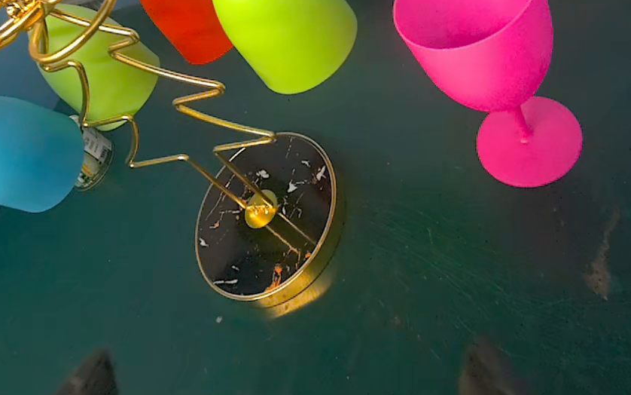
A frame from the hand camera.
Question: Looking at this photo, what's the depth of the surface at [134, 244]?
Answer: 23.0 in

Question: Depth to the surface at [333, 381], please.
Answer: 16.3 in

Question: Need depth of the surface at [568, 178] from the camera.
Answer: 15.2 in

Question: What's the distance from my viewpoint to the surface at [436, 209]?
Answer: 16.7 in

